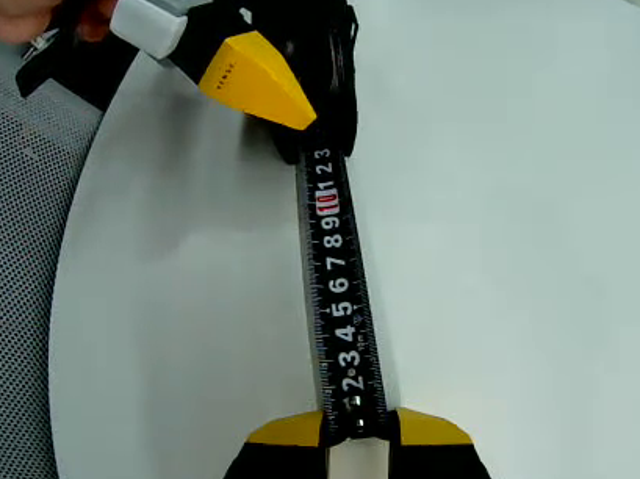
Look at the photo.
Prompt: Can you estimate how wide the tape measure actually is (cm)?
Response: Best guess: 2.2 centimetres.

